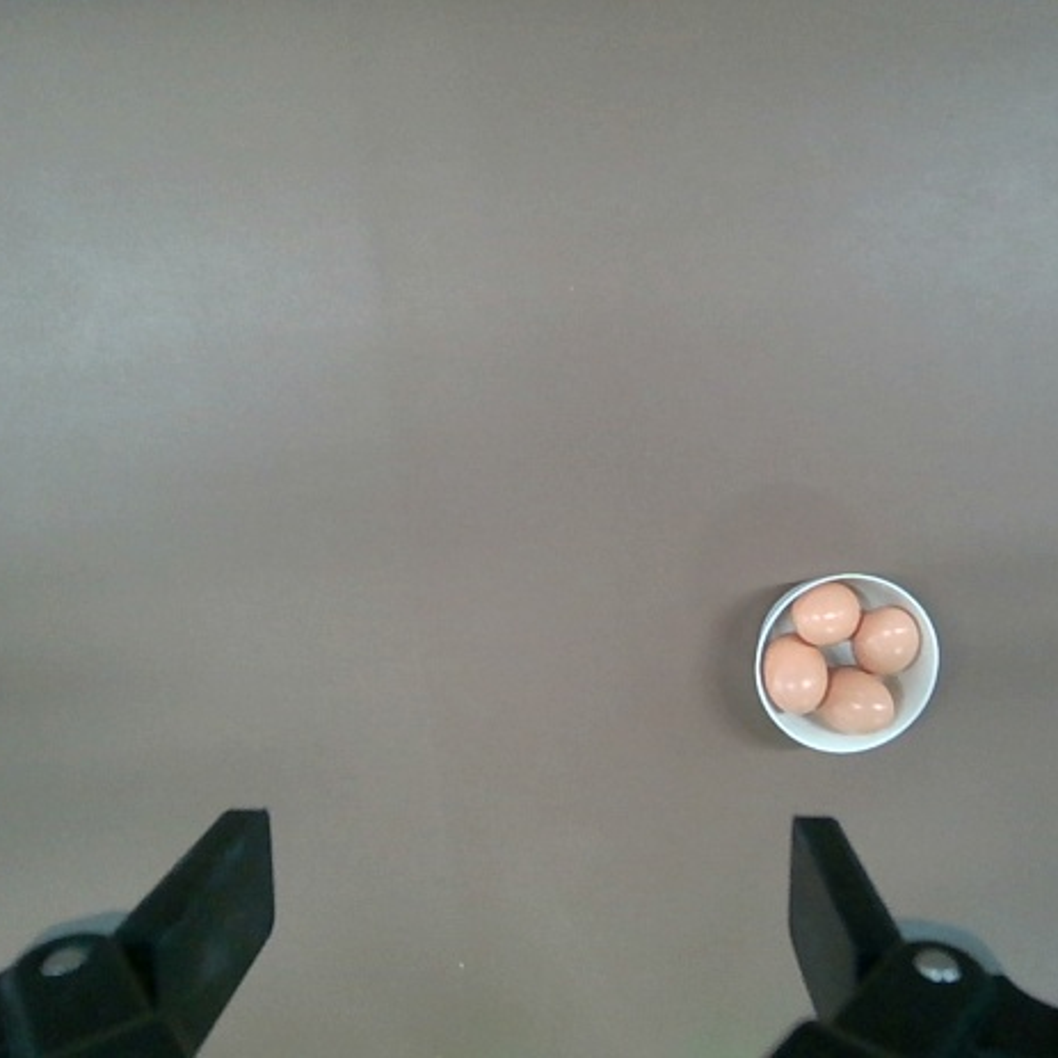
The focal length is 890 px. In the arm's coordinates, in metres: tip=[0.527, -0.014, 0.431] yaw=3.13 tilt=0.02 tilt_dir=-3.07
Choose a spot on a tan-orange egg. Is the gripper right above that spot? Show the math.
Tan-orange egg: pixel (858, 704)
Where the gripper would land: (563, 529)
Error right in the image ≈ 0.183 m
Error up in the image ≈ -0.107 m
Image right, in the arm's axes = (cos(yaw), sin(yaw)) = (cos(3.13), sin(3.13)) = (-1.000, 0.012)
Image up, in the arm's axes = (-sin(yaw), cos(yaw)) = (-0.012, -1.000)
Move = error right * image right + error up * image up = 0.183 * (-1.000, 0.012) + (-0.107) * (-0.012, -1.000) = (-0.182, 0.109) m
Target = tip + move = (0.527, -0.014) + (-0.182, 0.109) = (0.345, 0.095) m
Distance to move = sqrt((-0.182)^2 + 0.109^2) = 0.212 m
Lined up (within 0.02 m)? 0.212 >= 0.02, so no
